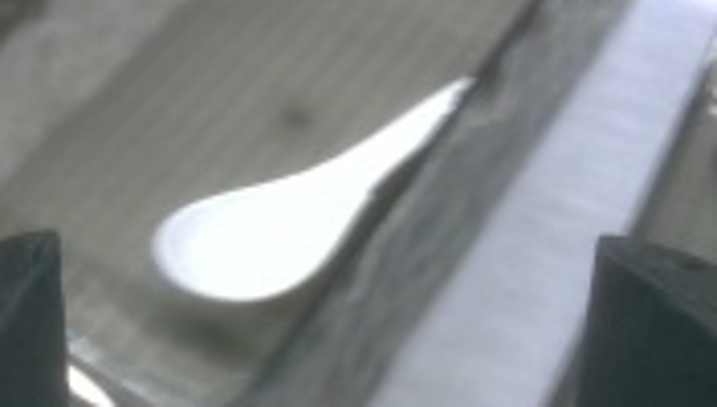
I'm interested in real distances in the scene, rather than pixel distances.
Going straight from pixel x=494, y=360 to pixel x=698, y=189 covers 9 cm.
The depth of pixel x=494, y=360 is 25 cm.
Pixel x=698, y=189 lies at roughly 29 cm from the camera.
The estimated depth of pixel x=690, y=54 from the camera is 33 cm.
The straight-line distance between pixel x=690, y=54 and pixel x=116, y=201 is 20 cm.
Pixel x=234, y=136 and pixel x=421, y=339 are 10 cm apart.
